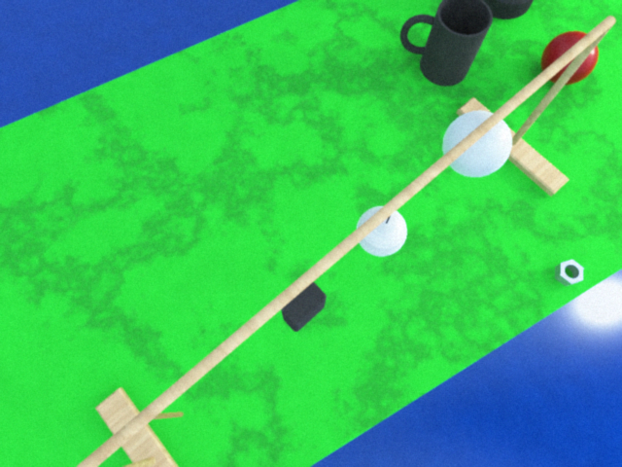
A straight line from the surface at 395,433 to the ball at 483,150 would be 98.8cm long.
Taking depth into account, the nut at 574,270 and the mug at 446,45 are 30.9cm apart.
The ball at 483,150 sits 38.6cm from the camera.
